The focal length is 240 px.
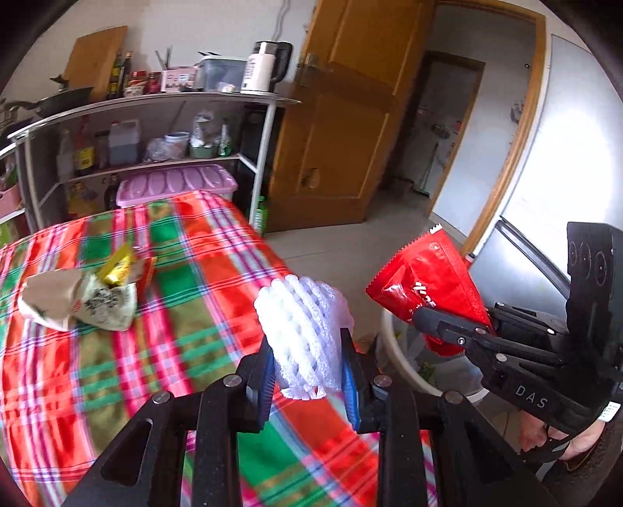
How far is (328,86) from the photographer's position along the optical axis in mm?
882

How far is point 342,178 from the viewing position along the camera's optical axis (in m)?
1.335

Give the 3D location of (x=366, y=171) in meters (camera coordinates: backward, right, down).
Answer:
(-1.401, 0.366, -0.642)

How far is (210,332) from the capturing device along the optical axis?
20.3 cm

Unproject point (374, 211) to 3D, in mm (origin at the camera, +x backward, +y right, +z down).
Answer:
(-1991, 569, -529)

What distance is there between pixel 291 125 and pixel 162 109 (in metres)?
0.677

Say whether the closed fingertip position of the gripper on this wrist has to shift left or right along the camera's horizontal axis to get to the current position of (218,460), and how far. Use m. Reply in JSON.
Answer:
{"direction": "left", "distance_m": 0.022}

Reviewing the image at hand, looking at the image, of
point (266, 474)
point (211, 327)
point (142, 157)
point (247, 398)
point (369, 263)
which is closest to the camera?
point (247, 398)

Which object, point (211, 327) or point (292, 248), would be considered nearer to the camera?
point (211, 327)

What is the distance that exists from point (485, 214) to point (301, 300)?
4.179ft

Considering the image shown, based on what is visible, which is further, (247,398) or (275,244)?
(275,244)

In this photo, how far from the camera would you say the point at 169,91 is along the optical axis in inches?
24.24

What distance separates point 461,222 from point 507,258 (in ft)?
6.303

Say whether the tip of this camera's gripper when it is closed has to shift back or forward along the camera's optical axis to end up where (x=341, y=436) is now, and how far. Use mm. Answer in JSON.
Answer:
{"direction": "forward", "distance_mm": 26}

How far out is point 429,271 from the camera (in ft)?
0.465

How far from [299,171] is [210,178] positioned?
1.493 ft

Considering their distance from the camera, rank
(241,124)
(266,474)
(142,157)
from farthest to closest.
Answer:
(241,124) → (142,157) → (266,474)

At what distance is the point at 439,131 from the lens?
8.831 feet

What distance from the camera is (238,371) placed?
8.4cm

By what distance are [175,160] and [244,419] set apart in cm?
119.0

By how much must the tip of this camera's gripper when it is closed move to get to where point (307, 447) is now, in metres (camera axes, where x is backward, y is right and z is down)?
(-0.014, -0.001, 0.096)

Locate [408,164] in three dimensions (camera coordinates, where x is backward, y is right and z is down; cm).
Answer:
(-288.5, 138.4, -150.0)

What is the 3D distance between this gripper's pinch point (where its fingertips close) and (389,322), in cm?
24.1

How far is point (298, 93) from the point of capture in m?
0.853

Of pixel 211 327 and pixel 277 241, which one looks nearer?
pixel 211 327

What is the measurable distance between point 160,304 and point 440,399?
24.6cm

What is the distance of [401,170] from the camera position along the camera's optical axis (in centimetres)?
287.2
